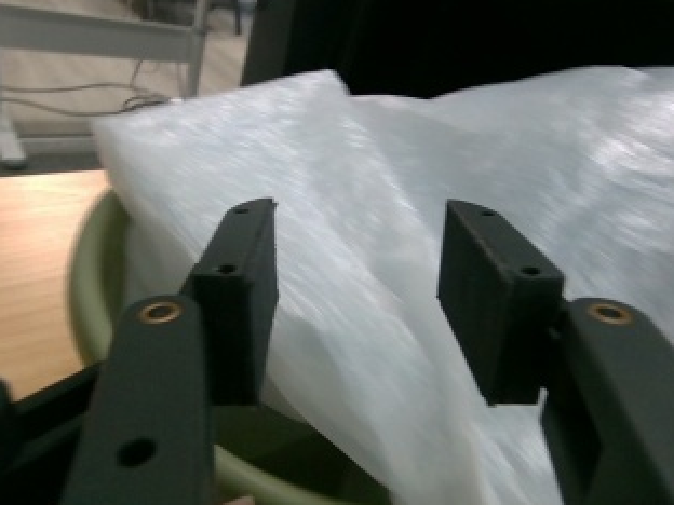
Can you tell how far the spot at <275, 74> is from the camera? Depth: 190.9 centimeters.
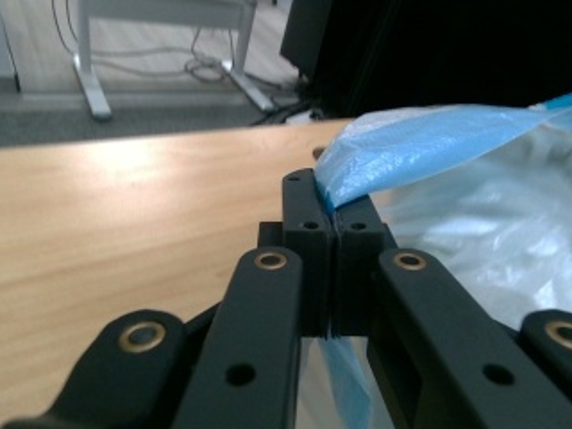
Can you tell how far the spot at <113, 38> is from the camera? Depth: 206.7 centimeters.
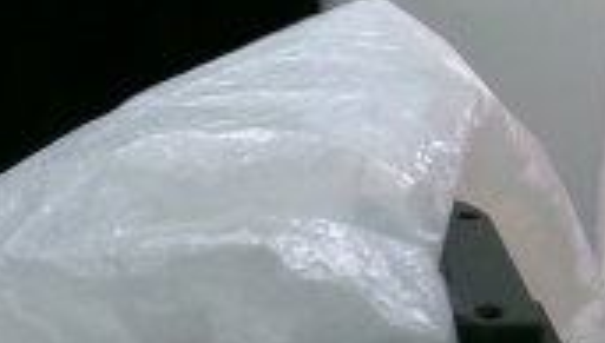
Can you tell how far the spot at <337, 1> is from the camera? Depth: 200.8 centimeters.
